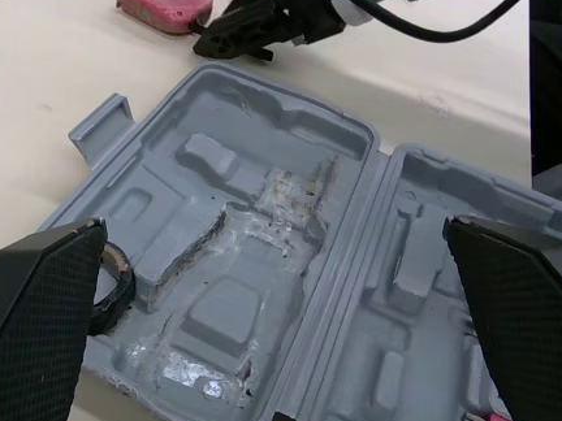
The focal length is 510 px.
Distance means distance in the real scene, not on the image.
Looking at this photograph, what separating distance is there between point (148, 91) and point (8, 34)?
0.110 meters

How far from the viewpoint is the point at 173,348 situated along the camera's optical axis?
0.201 m

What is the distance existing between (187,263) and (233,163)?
0.063 meters

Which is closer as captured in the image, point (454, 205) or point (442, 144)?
point (454, 205)

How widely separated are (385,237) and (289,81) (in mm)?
150

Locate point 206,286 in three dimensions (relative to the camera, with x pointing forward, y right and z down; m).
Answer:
(0.223, -0.033, 0.033)

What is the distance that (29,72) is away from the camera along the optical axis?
307 millimetres

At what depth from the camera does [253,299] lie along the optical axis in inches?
8.81

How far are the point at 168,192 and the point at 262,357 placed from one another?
93 mm

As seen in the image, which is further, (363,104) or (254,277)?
(363,104)

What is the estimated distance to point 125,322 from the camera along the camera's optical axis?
0.664ft

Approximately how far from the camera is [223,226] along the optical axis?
9.69 inches

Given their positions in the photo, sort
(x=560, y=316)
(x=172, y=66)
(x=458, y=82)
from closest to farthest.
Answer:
(x=560, y=316), (x=172, y=66), (x=458, y=82)

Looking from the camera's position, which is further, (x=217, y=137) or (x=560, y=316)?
(x=217, y=137)

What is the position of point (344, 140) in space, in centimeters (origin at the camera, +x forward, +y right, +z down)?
(30.3, 3.6, -4.1)

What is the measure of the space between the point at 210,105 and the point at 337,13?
0.095 metres

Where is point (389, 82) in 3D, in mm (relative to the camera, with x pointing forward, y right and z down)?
(377, 78, -93)

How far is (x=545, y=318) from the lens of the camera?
0.243 feet

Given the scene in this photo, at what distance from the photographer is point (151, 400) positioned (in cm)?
17.7

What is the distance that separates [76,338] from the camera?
84 mm

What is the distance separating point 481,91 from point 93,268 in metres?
0.370

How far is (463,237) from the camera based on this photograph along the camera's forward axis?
3.93 inches

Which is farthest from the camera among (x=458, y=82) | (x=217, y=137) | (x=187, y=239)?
(x=458, y=82)
